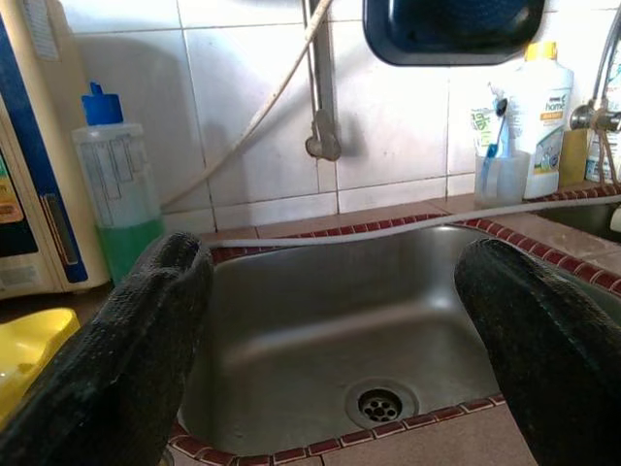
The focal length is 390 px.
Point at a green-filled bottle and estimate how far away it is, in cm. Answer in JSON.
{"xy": [117, 172], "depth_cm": 33.9}
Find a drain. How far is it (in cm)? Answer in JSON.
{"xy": [380, 405], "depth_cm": 44.9}
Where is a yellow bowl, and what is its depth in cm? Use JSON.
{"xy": [31, 339], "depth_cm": 24.1}
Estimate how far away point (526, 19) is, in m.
0.536
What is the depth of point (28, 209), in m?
0.335
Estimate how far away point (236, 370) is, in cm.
48.6
